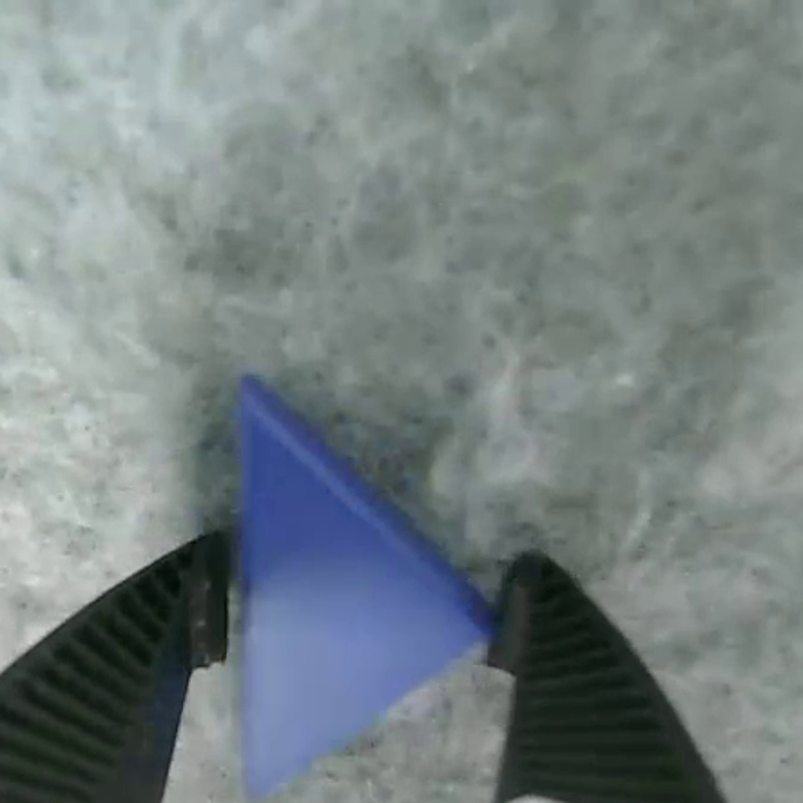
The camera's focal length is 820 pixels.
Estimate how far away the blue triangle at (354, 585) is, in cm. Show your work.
Real span ≈ 3.3 cm
Opposite edges: (242, 586), (472, 584)
Span in the image = sqrt((472 - 242)^2 + (586 - 584)^2) = 230 px
Depth = focal length * real span / span in the image = 820 * 3.3 / 230 = 11.8 cm
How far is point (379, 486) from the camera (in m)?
0.115
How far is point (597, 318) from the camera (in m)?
0.104
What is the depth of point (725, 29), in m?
0.090
